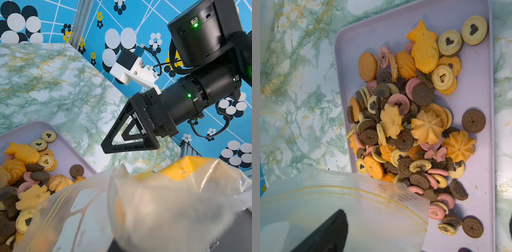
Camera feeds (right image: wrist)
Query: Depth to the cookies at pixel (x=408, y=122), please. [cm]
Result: It's roughly 23.9 centimetres from the lens.
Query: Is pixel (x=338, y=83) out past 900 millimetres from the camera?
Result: Nope
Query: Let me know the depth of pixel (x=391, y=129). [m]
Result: About 0.231 metres from the camera.
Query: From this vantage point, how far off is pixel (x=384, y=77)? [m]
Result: Its depth is about 0.266 metres.
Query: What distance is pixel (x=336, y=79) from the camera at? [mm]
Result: I'd estimate 357 millimetres.
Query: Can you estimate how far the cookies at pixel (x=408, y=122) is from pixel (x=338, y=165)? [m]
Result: Looks like 0.223 metres.
